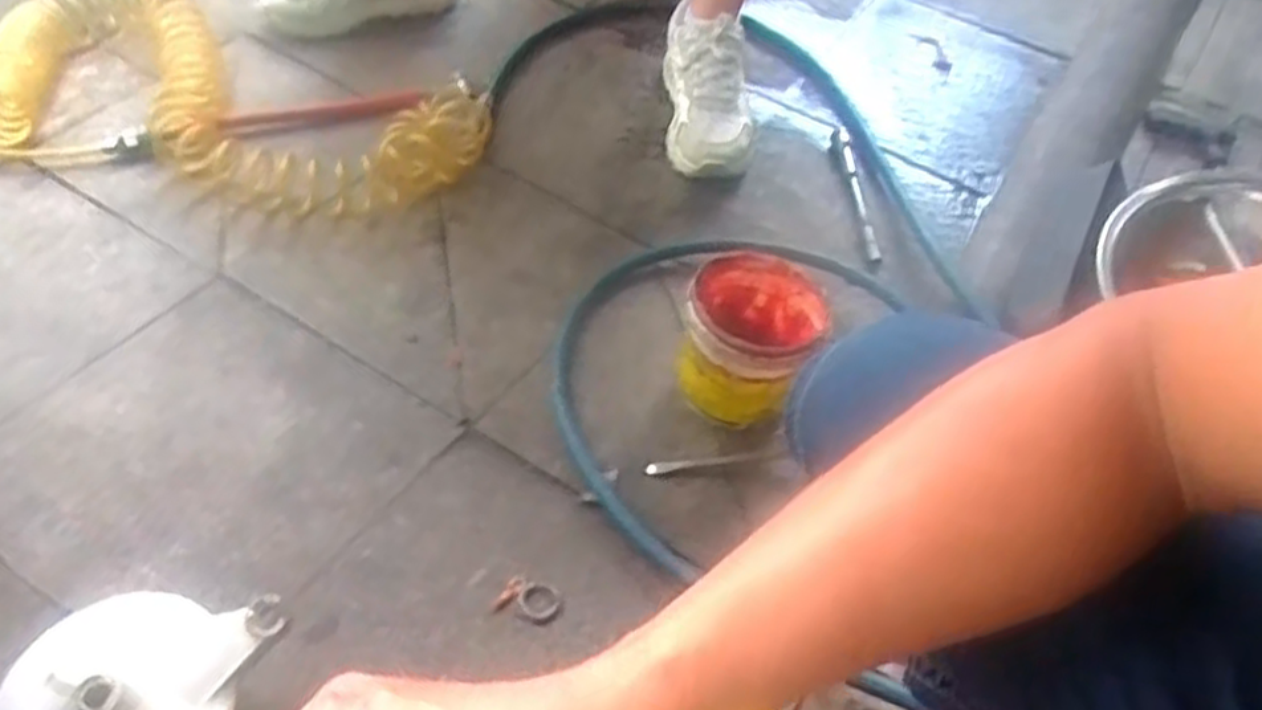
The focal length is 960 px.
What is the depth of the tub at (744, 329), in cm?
87.4
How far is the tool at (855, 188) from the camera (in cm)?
108.8
